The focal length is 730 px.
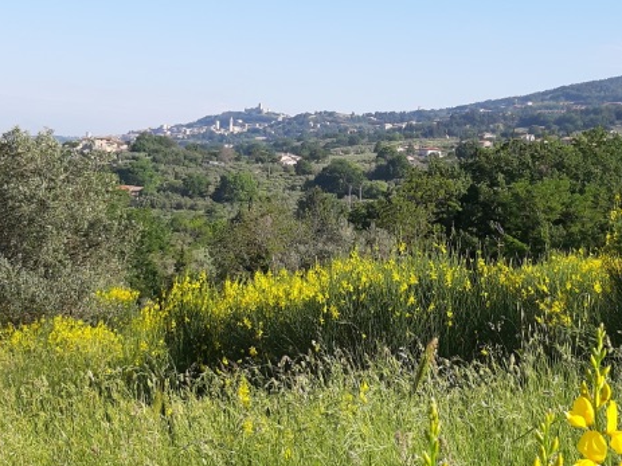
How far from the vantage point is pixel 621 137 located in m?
36.3

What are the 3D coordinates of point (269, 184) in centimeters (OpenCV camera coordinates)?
(-428, -497, 7656)

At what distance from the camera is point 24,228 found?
11.7m

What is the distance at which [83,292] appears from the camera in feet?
39.1

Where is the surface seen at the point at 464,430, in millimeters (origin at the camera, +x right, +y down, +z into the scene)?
(675, 869, 3161)

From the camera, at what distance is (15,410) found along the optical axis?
14.7 ft

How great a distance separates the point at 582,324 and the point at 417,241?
9.14ft

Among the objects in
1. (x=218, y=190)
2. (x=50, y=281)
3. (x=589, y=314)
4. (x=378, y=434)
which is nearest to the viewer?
(x=378, y=434)

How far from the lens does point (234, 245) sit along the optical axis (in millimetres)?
23264

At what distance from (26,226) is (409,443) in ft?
34.6

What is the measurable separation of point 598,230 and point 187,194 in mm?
55985

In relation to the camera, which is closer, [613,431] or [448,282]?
[613,431]

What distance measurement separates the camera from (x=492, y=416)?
10.5 ft

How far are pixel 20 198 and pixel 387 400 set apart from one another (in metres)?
9.45

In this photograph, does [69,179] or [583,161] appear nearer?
[69,179]

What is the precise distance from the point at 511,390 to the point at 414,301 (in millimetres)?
1894

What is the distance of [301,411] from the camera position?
3.49 metres

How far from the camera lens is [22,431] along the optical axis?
3880 mm

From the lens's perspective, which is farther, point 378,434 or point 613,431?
point 378,434

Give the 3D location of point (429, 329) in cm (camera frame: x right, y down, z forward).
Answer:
(96, 78, 586)

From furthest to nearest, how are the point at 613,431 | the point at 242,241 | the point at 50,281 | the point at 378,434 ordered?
the point at 242,241 > the point at 50,281 > the point at 378,434 > the point at 613,431

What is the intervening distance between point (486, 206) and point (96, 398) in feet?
82.4

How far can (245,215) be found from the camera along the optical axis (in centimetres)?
2420
